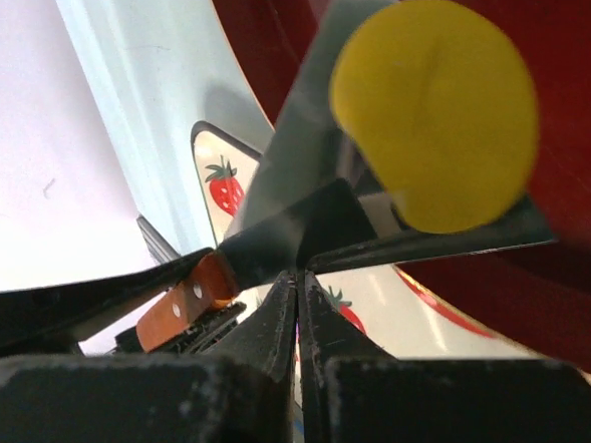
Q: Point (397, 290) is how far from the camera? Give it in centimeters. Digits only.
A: 21.5
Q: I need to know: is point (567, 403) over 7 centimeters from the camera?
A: no
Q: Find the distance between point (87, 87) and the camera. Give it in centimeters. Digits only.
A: 70.6
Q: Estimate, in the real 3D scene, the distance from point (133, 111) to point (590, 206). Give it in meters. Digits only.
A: 0.490
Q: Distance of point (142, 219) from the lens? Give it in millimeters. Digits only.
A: 832
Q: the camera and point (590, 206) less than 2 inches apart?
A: no
